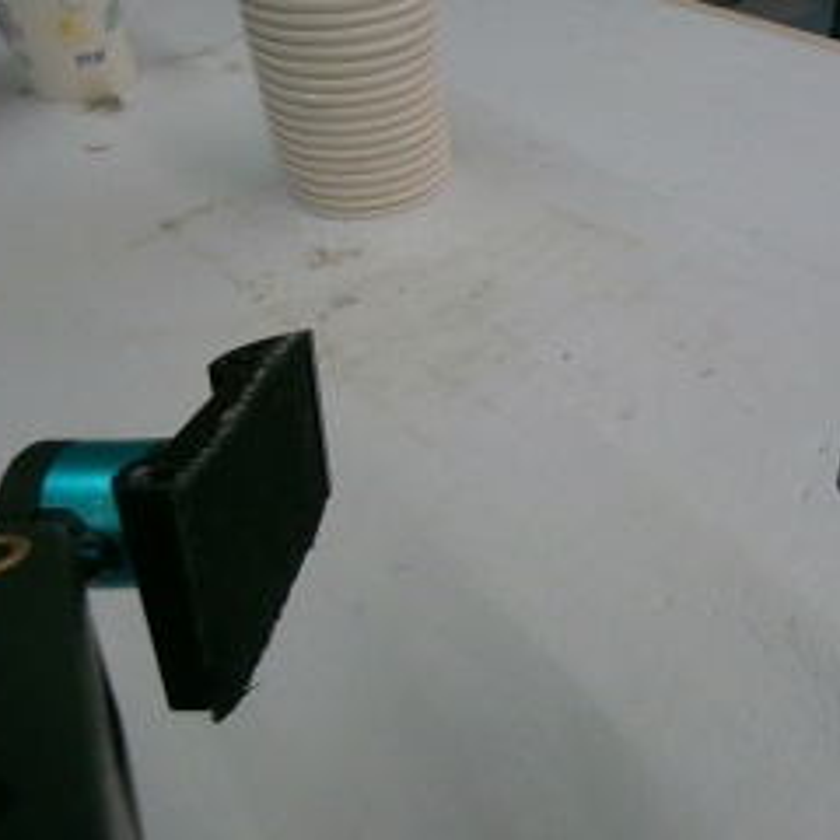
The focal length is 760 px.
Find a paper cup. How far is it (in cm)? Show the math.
Pixel: (341, 50)
Endpoints: (267, 113), (438, 94)
Apparent size = √((438 − 267)² + (113 − 94)²) = 172 px
Actual size ≈ 6.6 cm
Depth = focal length × actual size / apparent size = 760 × 6.6 / 172 = 29.2 cm
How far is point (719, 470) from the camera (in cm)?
21.0
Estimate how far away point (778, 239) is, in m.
0.293
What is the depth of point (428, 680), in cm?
16.8
